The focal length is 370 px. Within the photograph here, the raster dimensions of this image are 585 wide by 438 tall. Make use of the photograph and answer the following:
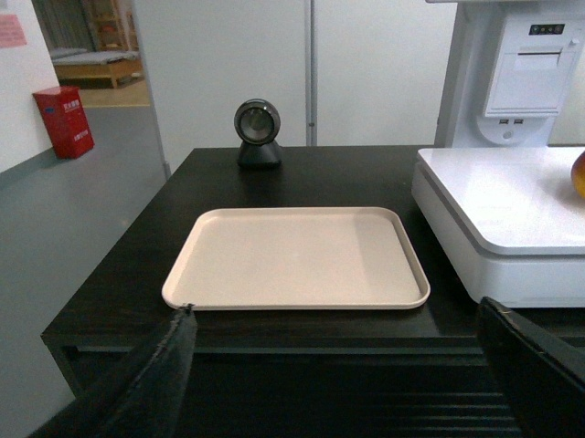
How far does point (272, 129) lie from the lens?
732 mm

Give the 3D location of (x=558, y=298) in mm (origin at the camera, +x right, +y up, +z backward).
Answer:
(255, -71, -361)

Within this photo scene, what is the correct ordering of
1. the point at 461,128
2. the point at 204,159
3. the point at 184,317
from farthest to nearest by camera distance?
the point at 204,159
the point at 461,128
the point at 184,317

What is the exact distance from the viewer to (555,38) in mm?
532

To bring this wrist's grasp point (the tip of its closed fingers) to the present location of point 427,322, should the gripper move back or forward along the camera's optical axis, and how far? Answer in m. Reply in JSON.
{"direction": "forward", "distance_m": 0.278}

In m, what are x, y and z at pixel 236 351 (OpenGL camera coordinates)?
(-0.066, -0.128, -0.377)

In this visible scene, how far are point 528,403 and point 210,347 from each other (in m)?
0.339

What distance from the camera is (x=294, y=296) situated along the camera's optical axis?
1.375 feet

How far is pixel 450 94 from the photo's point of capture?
64.4cm

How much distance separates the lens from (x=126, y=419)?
2.64 inches

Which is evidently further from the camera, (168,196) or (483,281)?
(168,196)

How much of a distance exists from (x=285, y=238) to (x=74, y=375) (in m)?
0.297

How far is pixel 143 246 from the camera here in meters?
0.516

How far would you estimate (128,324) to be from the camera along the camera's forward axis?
38.8cm

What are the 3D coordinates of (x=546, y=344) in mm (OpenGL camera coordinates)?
(52, -25, -78)

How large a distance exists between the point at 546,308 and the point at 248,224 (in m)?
0.391

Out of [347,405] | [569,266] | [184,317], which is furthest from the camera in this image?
[347,405]

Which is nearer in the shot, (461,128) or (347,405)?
(347,405)

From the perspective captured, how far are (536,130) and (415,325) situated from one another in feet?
1.508

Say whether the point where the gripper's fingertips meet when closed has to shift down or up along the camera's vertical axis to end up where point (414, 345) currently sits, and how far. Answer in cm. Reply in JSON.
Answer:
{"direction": "down", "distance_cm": 9.6}

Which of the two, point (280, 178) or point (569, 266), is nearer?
point (569, 266)

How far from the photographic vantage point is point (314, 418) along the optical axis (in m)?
0.415

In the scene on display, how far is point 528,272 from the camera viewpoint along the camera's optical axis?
0.350 m

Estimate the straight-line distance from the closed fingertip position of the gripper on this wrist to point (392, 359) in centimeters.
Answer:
30.9

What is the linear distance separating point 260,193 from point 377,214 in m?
0.211

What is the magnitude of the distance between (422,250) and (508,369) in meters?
0.415

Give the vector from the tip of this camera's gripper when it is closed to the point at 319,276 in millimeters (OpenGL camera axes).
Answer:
(15, -37, -348)
